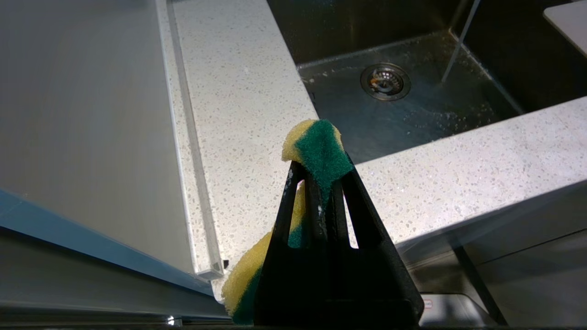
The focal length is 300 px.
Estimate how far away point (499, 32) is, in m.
0.642
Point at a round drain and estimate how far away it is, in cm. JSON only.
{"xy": [386, 84], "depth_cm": 67.9}
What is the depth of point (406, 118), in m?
0.631
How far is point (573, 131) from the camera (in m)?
0.358
